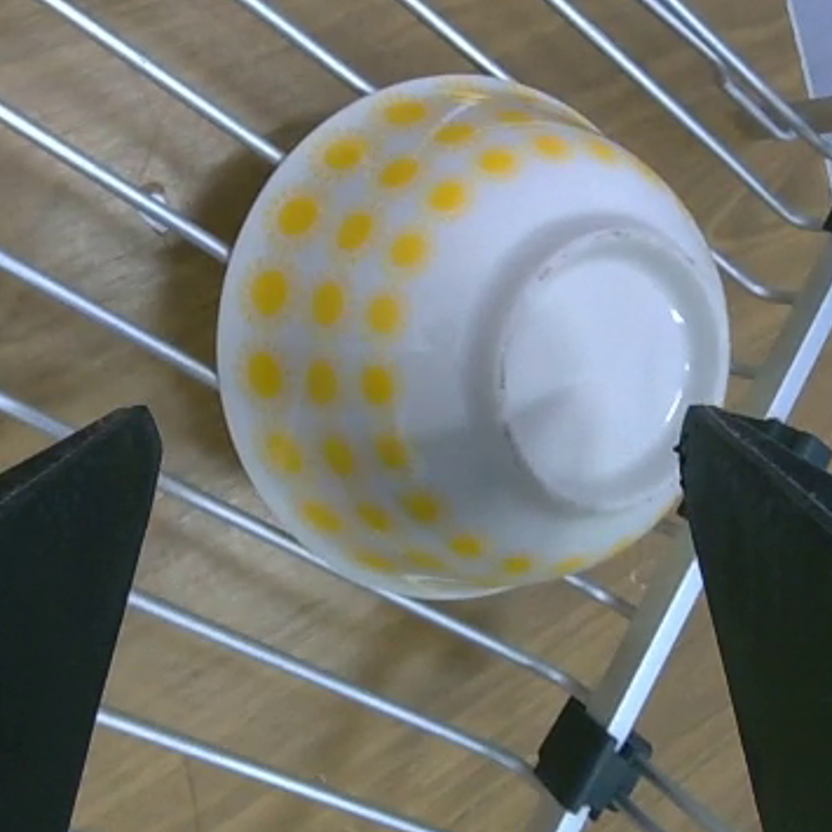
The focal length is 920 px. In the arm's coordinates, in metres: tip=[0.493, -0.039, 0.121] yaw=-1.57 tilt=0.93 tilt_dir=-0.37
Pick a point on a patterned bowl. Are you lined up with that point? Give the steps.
Patterned bowl: at (474, 322)
Spot straight below the gripper: (378, 418)
Error right in the image ≈ 0.015 m
Error up in the image ≈ 0.017 m
Image right, in the arm's axes = (cos(yaw), sin(yaw)) = (cos(-1.57), sin(-1.57)) = (0.001, -1.000)
Image up, in the arm's axes = (-sin(yaw), cos(yaw)) = (1.000, 0.001)
Move = error right × image right + error up × image up = 0.015 × (0.001, -1.000) + 0.017 × (1.000, 0.001) = (0.017, -0.015) m
Goal = tip + move = (0.493, -0.039) + (0.017, -0.015) = (0.510, -0.054) m
Length of the move = √(0.017² + (-0.015)²) = 0.023 m
Lined up (within 0.02 m)? 0.023 ≥ 0.02, so no
